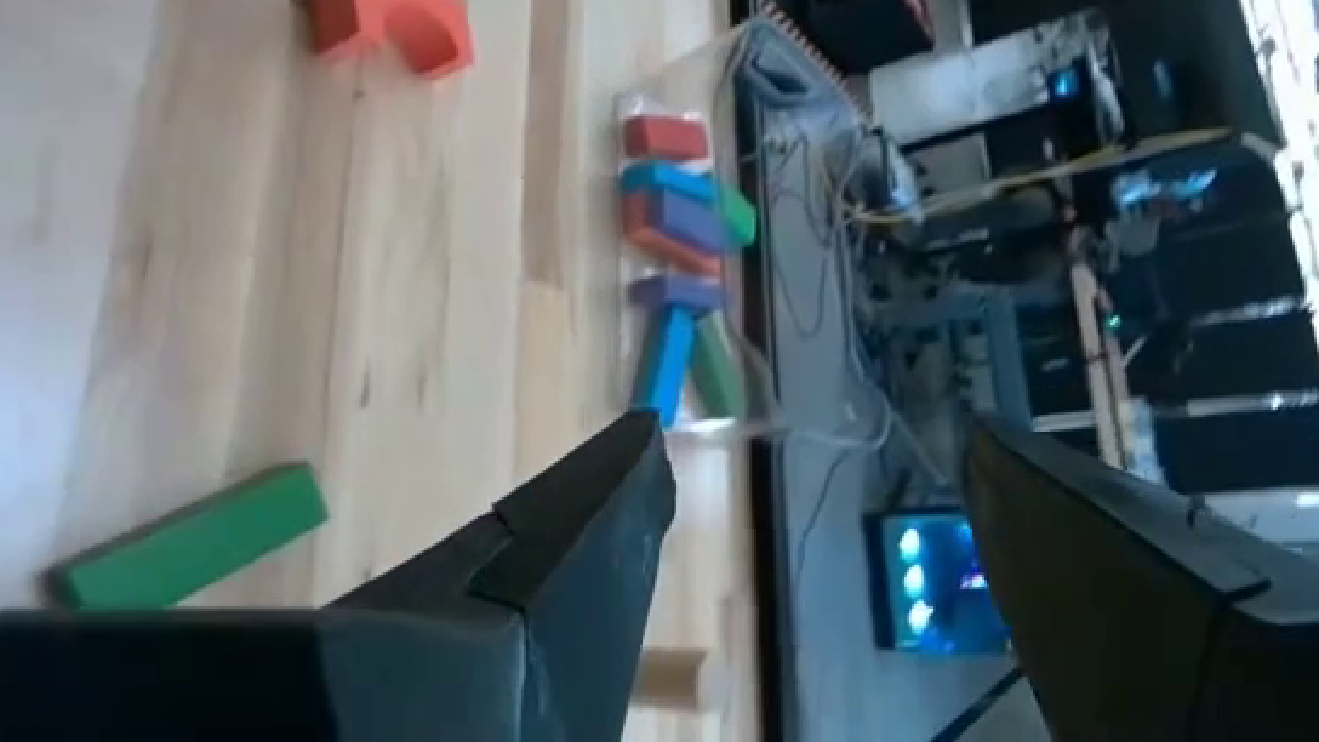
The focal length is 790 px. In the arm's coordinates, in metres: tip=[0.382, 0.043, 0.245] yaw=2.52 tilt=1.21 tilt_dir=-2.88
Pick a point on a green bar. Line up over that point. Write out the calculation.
Green bar: at (139, 573)
Spot straight below the gripper: (50, 560)
Gap right in the image ≈ 0.018 m
Gap up in the image ≈ -0.002 m
Image right, in the arm's axes = (cos(yaw), sin(yaw)) = (cos(2.52), sin(2.52)) = (-0.813, 0.582)
Image up, in the arm's axes = (-sin(yaw), cos(yaw)) = (-0.582, -0.813)
Move = gap right × image right + gap up × image up = 0.018 × (-0.813, 0.582) + (-0.002) × (-0.582, -0.813) = (-0.013, 0.012) m
Target = tip + move = (0.382, 0.043) + (-0.013, 0.012) = (0.369, 0.055) m
Distance to move = √((-0.013)² + 0.012²) = 0.018 m
Already lined up (within 0.02 m)? 0.018 < 0.02, so yes
